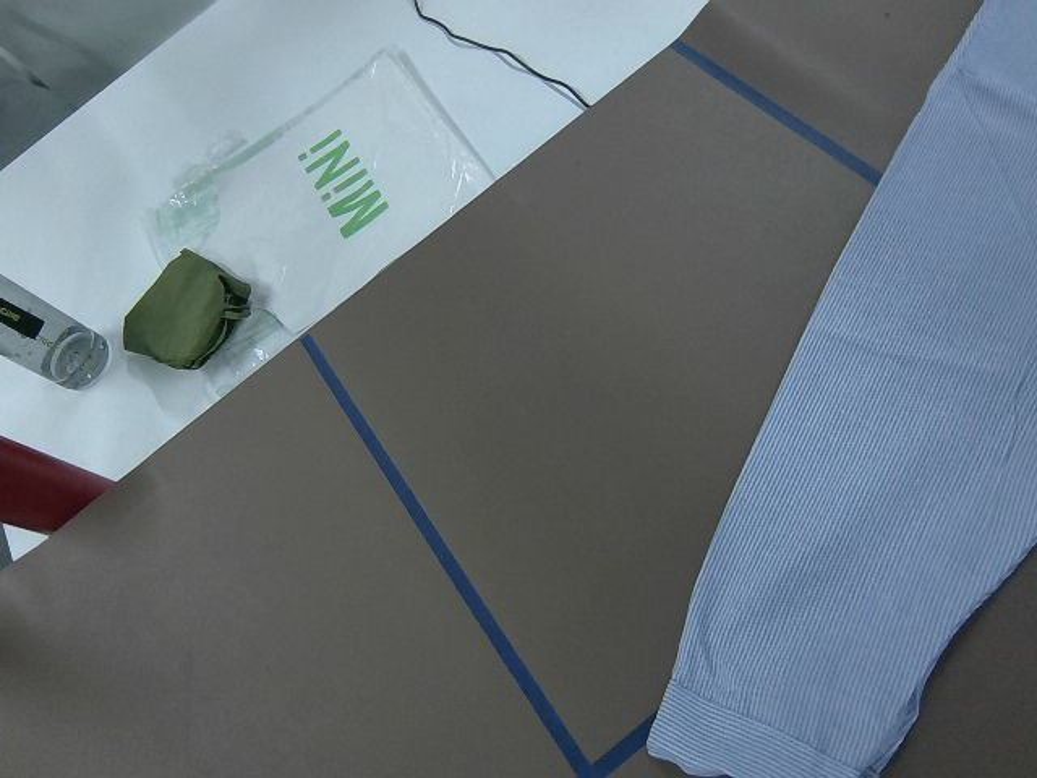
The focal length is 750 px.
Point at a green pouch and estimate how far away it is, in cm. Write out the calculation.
Location: (182, 320)
Edge pixels: (152, 357), (223, 271)
Size in pixels = √((223 − 152)² + (357 − 271)²) = 112 px
Physical size ≈ 11.3 cm
Distance from the camera = focal length × physical size / size in pixels = 750 × 11.3 / 112 = 75.7 cm
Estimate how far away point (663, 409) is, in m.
0.510
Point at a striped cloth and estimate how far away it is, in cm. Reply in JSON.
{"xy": [880, 514], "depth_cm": 44.1}
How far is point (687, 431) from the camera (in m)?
0.499
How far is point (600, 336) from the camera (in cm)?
54.7
